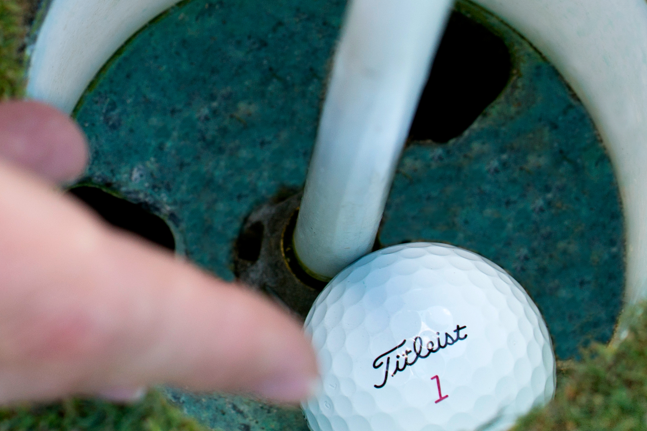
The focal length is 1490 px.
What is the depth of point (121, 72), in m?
0.29
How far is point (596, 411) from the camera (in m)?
0.20
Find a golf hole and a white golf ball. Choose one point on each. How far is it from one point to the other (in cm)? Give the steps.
Golf hole: at (252, 76), depth ~ 29.1 cm
White golf ball: at (425, 353), depth ~ 22.5 cm
Gap in the image plane ~ 4.6 cm
Depth gap = 29.1 - 22.5 = 6.6 cm
Distance = sqrt(gap in the image plane**2 + depth gap**2) = sqrt(4.6**2 + 6.6**2) = 8.0 cm
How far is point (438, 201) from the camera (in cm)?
28.1
